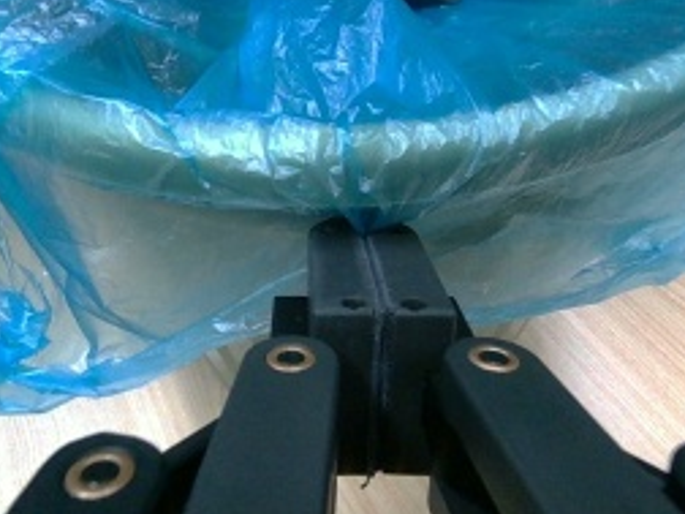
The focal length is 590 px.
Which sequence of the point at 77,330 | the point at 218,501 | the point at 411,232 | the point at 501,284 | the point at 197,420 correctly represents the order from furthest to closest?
the point at 197,420 > the point at 501,284 > the point at 77,330 > the point at 411,232 > the point at 218,501

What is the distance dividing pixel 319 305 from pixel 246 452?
0.025 meters

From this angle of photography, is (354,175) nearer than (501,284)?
Yes

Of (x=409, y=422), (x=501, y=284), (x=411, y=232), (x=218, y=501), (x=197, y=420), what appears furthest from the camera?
(x=197, y=420)

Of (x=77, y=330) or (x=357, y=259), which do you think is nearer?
(x=357, y=259)

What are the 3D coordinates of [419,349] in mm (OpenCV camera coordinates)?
(10, 12, 78)

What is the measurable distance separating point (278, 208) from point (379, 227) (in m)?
0.018

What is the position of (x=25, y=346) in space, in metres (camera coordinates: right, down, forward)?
(-0.077, 0.022, 0.138)

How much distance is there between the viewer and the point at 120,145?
0.083 metres

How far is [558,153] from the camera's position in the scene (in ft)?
0.296

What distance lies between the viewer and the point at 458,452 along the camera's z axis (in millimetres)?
72

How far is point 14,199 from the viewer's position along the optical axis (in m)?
0.095

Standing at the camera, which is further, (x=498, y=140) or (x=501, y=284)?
(x=501, y=284)

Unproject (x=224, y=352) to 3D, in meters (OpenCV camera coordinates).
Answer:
(-0.057, 0.046, 0.282)

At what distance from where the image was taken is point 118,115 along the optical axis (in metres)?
0.083

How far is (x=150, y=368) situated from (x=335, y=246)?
87mm

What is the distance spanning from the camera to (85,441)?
60 mm

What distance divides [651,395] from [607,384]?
0.018m

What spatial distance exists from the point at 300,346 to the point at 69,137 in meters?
0.046

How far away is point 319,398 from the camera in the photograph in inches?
2.51

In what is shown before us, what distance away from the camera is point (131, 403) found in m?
0.269

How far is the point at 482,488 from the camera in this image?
6.9 centimetres
